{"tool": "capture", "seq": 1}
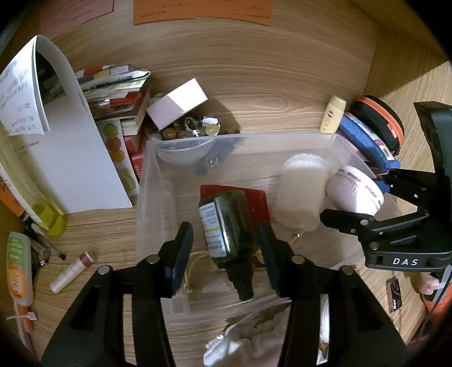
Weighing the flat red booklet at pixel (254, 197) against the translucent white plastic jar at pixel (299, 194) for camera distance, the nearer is the translucent white plastic jar.
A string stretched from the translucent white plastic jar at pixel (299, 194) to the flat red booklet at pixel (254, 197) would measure fifty millimetres.
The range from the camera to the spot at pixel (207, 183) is two hundred twenty-four millimetres.
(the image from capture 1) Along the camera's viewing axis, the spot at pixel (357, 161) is one hundred seventy-seven millimetres out.
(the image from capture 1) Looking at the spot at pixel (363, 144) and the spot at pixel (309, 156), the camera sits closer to the spot at pixel (309, 156).
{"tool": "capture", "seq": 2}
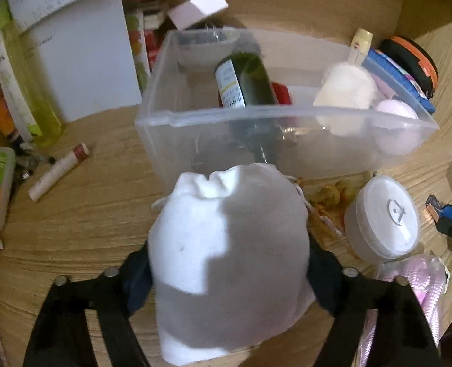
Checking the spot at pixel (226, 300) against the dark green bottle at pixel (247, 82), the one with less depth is the spot at pixel (226, 300).
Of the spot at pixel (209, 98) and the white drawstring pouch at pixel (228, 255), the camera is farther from the spot at pixel (209, 98).
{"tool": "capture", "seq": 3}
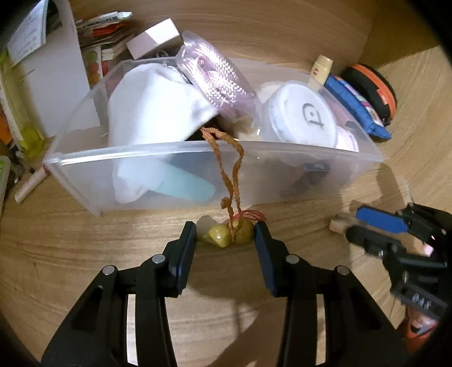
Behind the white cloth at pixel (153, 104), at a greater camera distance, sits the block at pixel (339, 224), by twenty-five millimetres.
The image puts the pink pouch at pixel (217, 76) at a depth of ninety-four millimetres.
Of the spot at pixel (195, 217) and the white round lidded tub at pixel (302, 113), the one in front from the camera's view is the white round lidded tub at pixel (302, 113).
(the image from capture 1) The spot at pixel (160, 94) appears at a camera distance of two hundred five millimetres.
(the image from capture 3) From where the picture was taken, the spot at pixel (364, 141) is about one hundred twenty-five millimetres away.
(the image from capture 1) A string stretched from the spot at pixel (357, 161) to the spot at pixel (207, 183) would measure two hundred three millimetres.
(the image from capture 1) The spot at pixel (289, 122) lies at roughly three hundred thirty-five millimetres from the camera.
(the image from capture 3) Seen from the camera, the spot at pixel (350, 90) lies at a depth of two hundred thirty-seven millimetres.
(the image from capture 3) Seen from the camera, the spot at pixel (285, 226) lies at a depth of one hundred forty millimetres.
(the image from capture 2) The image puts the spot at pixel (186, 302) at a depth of seventy-four millimetres.
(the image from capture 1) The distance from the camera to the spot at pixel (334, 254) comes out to one hundred sixty-two millimetres.
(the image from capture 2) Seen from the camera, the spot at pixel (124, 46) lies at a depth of one hundred forty-one millimetres.
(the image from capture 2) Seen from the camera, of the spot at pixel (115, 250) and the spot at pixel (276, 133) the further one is the spot at pixel (115, 250).
